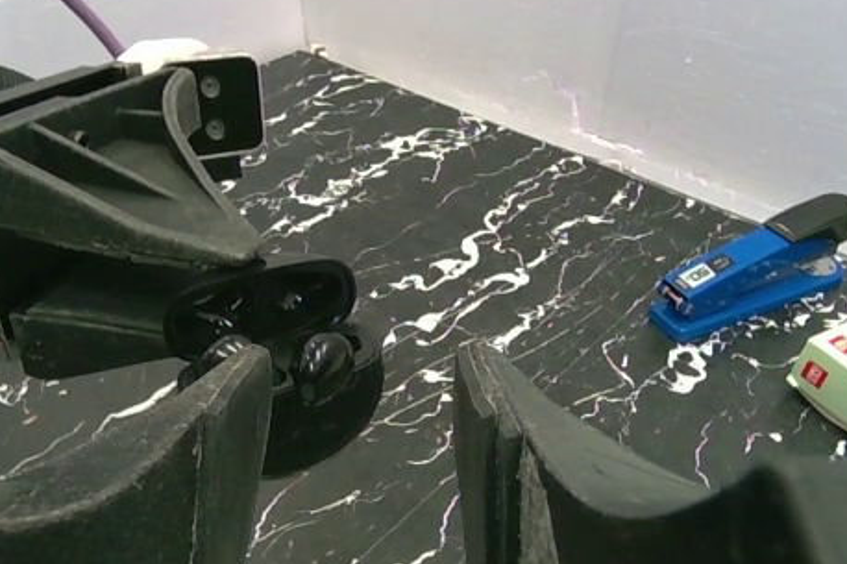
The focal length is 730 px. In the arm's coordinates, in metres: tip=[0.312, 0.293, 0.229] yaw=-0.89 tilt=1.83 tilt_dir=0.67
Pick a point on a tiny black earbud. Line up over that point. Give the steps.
Tiny black earbud: at (322, 368)
Spot straight below the gripper: below the picture
Error right in the picture ≈ -0.010 m
Error up in the picture ≈ 0.012 m
Picture right, in the arm's axes = (cos(yaw), sin(yaw)) = (cos(-0.89), sin(-0.89)) = (0.629, -0.777)
Picture up, in the arm's axes = (-sin(yaw), cos(yaw)) = (0.777, 0.629)
Move = error right × picture right + error up × picture up = -0.010 × (0.629, -0.777) + 0.012 × (0.777, 0.629) = (0.003, 0.015) m
Target = tip + move = (0.312, 0.293) + (0.003, 0.015) = (0.315, 0.308) m
Length of the move = √(0.003² + 0.015²) = 0.015 m
Lined up to begin with (within 0.02 m)? 0.015 < 0.02, so yes
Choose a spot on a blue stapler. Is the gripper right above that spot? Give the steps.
Blue stapler: at (783, 263)
Spot straight below the gripper: below the picture
Error right in the picture ≈ 0.257 m
Error up in the picture ≈ 0.264 m
Picture right, in the arm's axes = (cos(yaw), sin(yaw)) = (cos(-0.89), sin(-0.89)) = (0.629, -0.777)
Picture up, in the arm's axes = (-sin(yaw), cos(yaw)) = (0.777, 0.629)
Move = error right × picture right + error up × picture up = 0.257 × (0.629, -0.777) + 0.264 × (0.777, 0.629) = (0.367, -0.034) m
Target = tip + move = (0.312, 0.293) + (0.367, -0.034) = (0.679, 0.259) m
Length of the move = √(0.367² + (-0.034)²) = 0.369 m
Lined up (within 0.02 m)? 0.369 ≥ 0.02, so no
